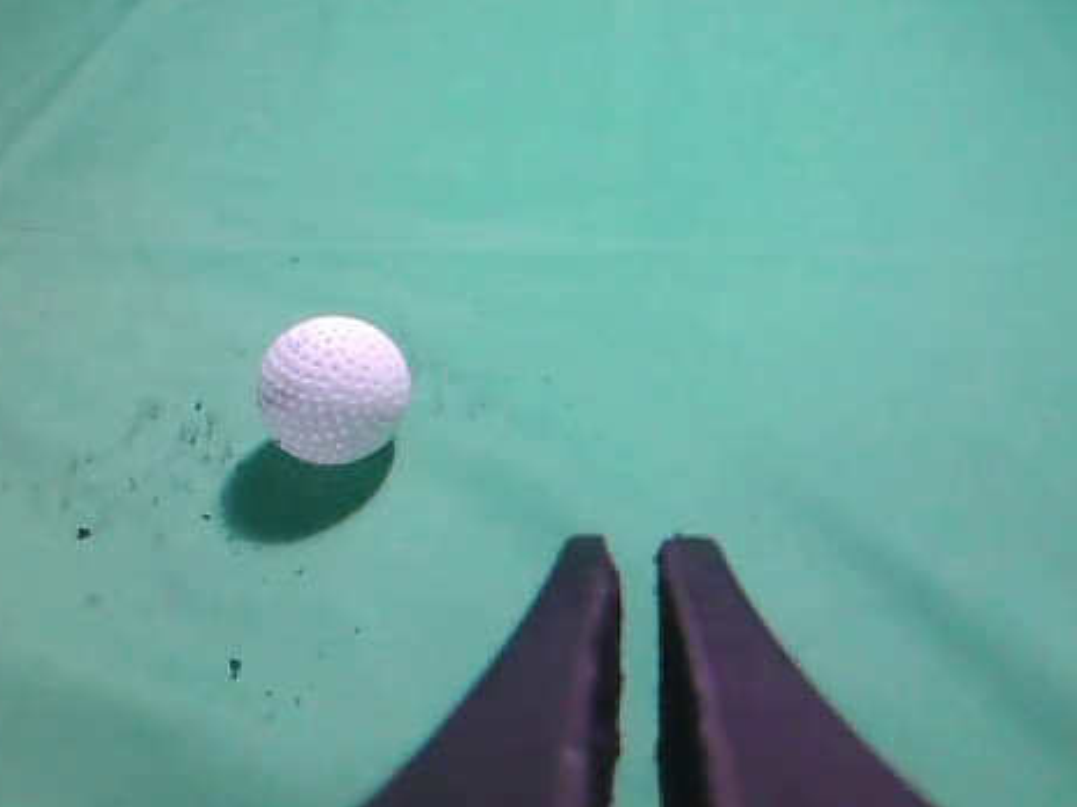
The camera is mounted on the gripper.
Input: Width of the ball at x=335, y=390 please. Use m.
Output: About 0.039 meters, judging by the image.
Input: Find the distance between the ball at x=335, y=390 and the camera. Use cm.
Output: 29.5 centimeters from the camera.
